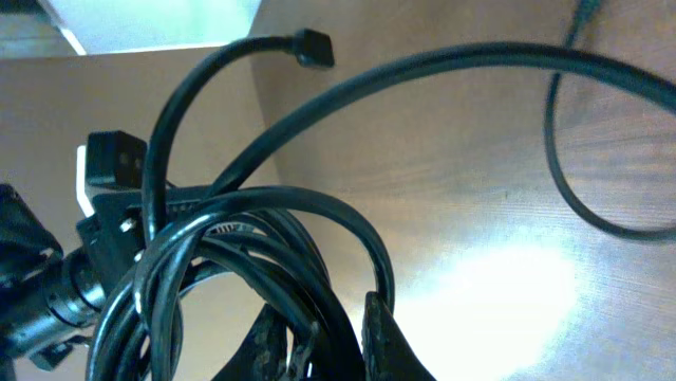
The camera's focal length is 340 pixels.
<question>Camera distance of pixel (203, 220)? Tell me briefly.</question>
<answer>8.4 cm from the camera.</answer>
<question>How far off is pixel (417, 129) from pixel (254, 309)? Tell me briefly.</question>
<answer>Estimated: 70.6 cm.</answer>
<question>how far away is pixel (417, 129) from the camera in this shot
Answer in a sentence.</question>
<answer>It's roughly 36.4 cm from the lens.</answer>
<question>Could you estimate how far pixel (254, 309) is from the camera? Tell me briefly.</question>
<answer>88.4 cm, roughly.</answer>
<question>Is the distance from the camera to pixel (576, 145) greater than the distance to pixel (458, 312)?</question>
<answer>no</answer>
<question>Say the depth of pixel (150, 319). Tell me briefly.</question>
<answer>About 9.3 cm.</answer>
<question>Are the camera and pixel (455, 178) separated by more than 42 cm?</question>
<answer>no</answer>
